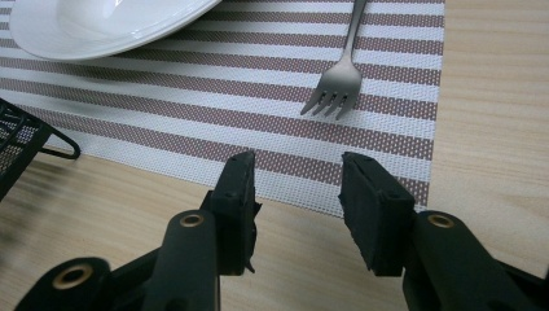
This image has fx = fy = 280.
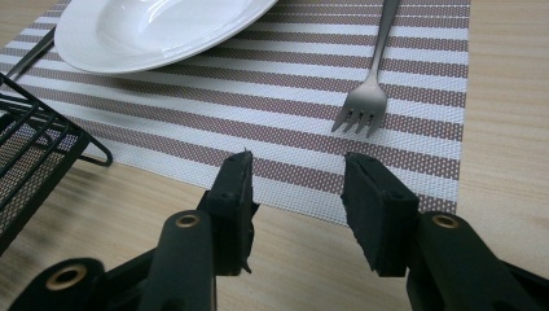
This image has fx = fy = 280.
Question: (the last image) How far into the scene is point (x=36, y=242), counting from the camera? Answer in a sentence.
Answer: Looking through the camera, point (x=36, y=242) is about 17 centimetres away.

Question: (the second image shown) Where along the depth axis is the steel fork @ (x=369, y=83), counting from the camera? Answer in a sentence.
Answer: The distance between the lens and the steel fork @ (x=369, y=83) is 17 centimetres.

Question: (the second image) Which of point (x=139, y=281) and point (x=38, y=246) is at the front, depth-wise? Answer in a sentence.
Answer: Of the two, point (x=139, y=281) and point (x=38, y=246), the one nearest the camera is point (x=139, y=281).

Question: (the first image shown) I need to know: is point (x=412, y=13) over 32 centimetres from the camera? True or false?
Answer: false

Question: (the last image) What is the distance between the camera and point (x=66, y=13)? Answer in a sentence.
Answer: Seen from the camera, point (x=66, y=13) lies at a depth of 24 centimetres.

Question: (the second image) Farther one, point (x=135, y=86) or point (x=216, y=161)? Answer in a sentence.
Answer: Comparing how far point (x=135, y=86) and point (x=216, y=161) are from the camera, the farther is point (x=135, y=86).

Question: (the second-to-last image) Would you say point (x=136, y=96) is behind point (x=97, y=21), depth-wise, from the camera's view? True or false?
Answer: false

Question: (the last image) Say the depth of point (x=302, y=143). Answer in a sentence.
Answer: In camera coordinates, point (x=302, y=143) has a depth of 16 centimetres.

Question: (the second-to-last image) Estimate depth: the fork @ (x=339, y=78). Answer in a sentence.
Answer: Measured from the camera, the fork @ (x=339, y=78) is 16 centimetres away.

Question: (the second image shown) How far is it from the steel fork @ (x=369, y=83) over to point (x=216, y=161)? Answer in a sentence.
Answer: From the steel fork @ (x=369, y=83) to point (x=216, y=161) it is 10 centimetres.

